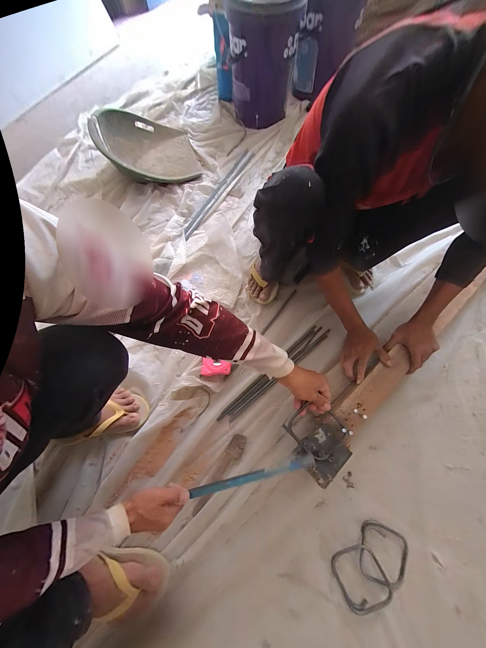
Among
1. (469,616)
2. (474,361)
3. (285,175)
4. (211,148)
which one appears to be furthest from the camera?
(211,148)

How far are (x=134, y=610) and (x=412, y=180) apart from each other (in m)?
1.001

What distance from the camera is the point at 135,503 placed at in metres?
0.365

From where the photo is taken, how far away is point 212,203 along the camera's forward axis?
2.834 feet

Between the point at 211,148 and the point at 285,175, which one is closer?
the point at 285,175

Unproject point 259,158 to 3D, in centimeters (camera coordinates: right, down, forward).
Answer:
(7.8, -77.5, 96.9)

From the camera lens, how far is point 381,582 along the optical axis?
429mm

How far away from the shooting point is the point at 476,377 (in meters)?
0.569

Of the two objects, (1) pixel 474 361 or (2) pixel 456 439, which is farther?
(1) pixel 474 361

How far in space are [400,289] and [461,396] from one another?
33.3 centimetres

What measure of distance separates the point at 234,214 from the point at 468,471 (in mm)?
1018

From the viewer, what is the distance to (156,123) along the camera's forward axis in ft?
3.452

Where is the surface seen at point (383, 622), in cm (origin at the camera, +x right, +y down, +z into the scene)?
(28.5, 60.5, 41.8)

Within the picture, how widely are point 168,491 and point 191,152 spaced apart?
1.301 metres

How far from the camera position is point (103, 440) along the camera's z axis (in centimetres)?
54.9

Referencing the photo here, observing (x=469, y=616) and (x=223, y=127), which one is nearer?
(x=469, y=616)

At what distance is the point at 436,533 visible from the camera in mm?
457

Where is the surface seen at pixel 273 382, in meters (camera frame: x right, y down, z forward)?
(0.086, 0.167, 0.591)

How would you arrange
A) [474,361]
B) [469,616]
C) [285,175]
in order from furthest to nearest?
1. [474,361]
2. [469,616]
3. [285,175]

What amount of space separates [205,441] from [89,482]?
29.8cm

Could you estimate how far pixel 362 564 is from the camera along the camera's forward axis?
439 mm

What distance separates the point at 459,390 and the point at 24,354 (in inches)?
35.02

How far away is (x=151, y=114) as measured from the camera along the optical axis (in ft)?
3.600
